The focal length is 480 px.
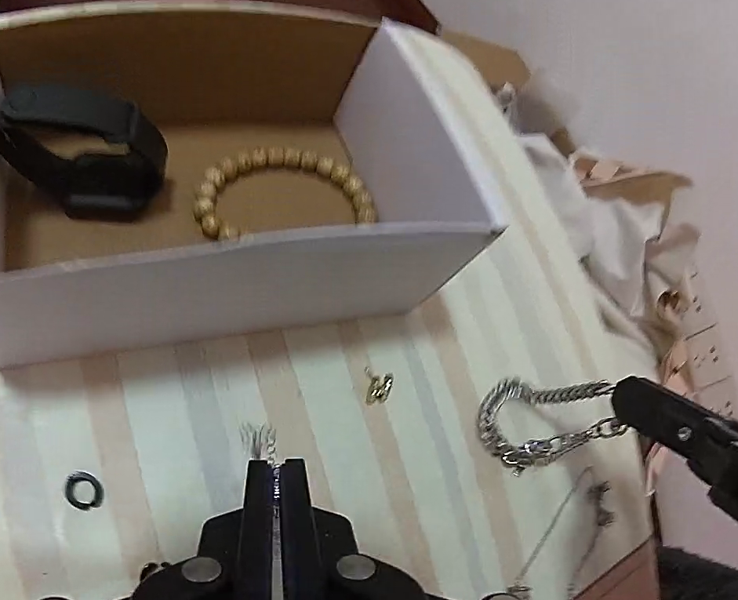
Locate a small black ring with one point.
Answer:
(84,489)

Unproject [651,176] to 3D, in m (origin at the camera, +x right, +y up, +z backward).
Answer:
(0.451, 0.198, -0.646)

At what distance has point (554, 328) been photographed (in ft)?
0.86

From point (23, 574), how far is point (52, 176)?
15.4 cm

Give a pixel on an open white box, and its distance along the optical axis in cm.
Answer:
(190,285), 13.1 cm

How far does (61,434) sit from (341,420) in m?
0.11

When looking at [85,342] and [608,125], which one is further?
[608,125]

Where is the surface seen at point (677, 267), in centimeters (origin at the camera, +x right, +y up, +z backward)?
(50.0, 6.4, -65.7)

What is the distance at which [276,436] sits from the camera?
174mm

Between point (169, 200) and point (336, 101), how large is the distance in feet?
0.34

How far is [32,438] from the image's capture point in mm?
135

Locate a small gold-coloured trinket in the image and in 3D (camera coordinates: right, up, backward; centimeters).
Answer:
[379,385], at (0.5, -3.6, -20.1)

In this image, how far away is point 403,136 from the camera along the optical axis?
206 millimetres

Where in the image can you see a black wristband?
(80, 152)

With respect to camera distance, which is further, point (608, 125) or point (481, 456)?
point (608, 125)

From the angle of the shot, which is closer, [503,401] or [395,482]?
[395,482]

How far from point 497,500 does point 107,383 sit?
174 mm

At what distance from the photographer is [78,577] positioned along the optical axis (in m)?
0.12

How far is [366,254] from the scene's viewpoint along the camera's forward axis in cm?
15.1

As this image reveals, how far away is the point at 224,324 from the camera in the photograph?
0.558ft

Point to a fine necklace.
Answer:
(574, 521)

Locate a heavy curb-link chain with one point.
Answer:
(543, 427)

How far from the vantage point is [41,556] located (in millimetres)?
119
